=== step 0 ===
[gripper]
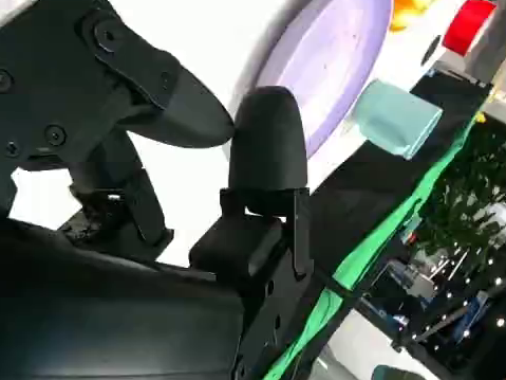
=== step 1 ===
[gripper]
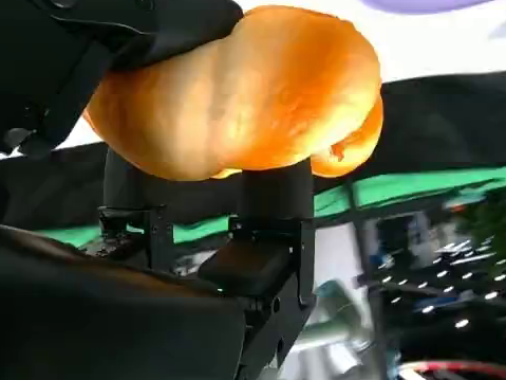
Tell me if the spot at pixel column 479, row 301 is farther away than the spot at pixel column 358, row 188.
yes
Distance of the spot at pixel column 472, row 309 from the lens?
440.7 cm
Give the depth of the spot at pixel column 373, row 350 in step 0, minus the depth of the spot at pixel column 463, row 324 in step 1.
-276.6 cm
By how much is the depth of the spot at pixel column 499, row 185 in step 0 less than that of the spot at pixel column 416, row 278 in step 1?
88.6 cm
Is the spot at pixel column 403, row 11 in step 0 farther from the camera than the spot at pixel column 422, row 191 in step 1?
no
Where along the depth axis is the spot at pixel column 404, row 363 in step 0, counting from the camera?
162.3 cm
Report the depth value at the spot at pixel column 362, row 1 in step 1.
25.9 cm
